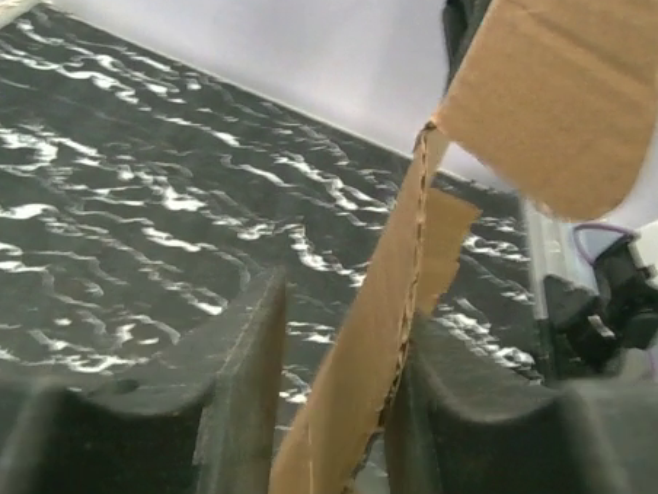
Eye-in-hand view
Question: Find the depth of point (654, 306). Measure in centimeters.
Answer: Point (654, 306) sits about 52.9 centimeters away.

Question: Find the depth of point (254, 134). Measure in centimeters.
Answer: Point (254, 134) sits about 69.4 centimeters away.

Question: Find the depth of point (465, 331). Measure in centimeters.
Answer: Point (465, 331) sits about 60.2 centimeters away.

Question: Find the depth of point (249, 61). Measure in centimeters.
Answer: Point (249, 61) sits about 76.6 centimeters away.

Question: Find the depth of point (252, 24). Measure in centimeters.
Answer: Point (252, 24) sits about 72.9 centimeters away.

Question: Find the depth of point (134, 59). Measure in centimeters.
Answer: Point (134, 59) sits about 70.8 centimeters away.

